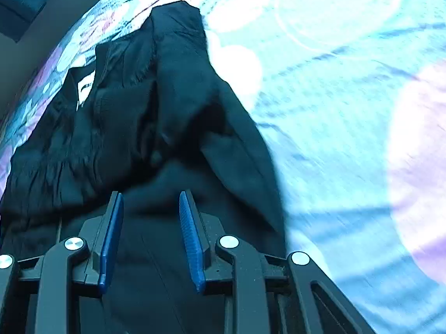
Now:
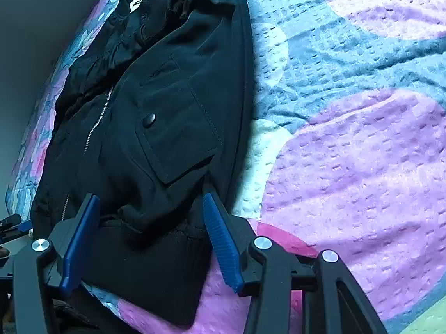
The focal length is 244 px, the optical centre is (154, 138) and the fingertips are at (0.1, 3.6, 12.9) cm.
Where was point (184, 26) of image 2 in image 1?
[160, 187]
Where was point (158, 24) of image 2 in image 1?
[118, 164]
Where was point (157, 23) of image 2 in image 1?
[117, 160]
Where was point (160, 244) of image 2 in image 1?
out of view
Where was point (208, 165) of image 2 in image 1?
out of view
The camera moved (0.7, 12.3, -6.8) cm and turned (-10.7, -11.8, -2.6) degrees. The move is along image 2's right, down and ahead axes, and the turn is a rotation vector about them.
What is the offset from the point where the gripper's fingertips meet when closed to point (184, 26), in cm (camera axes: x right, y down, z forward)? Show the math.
Same point in image 1: (160, 187)
Lens distortion: too large to triangulate
Depth ~ 23.5 cm
Right of the camera ~ 3.2 cm
Down from the camera ~ -11.8 cm
Offset = (right, down, depth) - fingertips = (3.2, -11.8, 23.5) - (0.1, 3.6, 12.9) = (3.1, -15.4, 10.6) cm
Between the fingers? no
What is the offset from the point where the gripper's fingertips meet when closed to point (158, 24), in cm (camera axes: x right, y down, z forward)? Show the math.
Same point in image 1: (118, 164)
Lens distortion: too large to triangulate
Depth ~ 27.4 cm
Right of the camera ~ 0.5 cm
Down from the camera ~ -13.9 cm
Offset = (right, down, depth) - fingertips = (0.5, -13.9, 27.4) - (0.1, 3.6, 12.9) = (0.4, -17.5, 14.5) cm
Between the fingers? no
